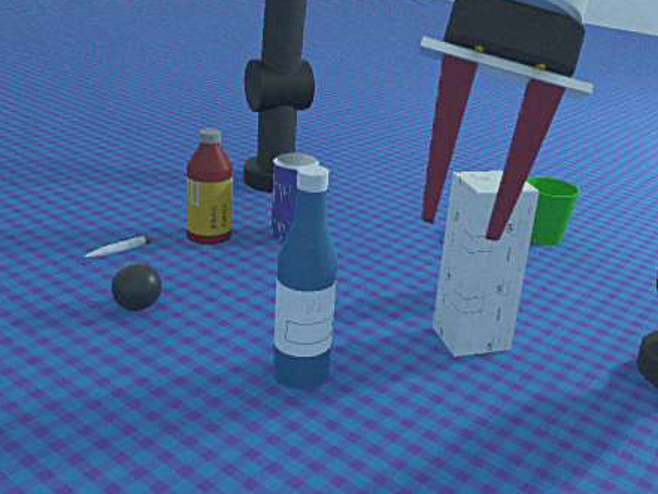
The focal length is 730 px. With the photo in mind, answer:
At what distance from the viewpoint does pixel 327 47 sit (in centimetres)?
265.8

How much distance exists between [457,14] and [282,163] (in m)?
0.689

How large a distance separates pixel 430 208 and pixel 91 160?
3.619ft

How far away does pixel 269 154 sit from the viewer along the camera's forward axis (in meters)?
1.275

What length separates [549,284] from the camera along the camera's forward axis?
40.35 inches

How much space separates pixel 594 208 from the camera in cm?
131.6

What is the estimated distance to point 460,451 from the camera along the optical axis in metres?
0.699

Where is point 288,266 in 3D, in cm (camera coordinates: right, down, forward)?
(-3.8, 1.8, 72.2)

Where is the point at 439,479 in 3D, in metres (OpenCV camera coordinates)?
(0.100, 0.209, 0.664)

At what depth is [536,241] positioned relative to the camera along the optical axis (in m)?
1.151

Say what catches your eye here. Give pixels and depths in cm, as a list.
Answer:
- cup (552, 209): 111.2 cm
- ball (136, 287): 86.9 cm
- bottle (306, 288): 72.6 cm
- box (481, 266): 79.9 cm

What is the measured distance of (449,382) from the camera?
79.8 cm

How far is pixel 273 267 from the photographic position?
102.3 cm

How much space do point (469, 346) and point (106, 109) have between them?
3.774 feet

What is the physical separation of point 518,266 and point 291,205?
1.245 feet
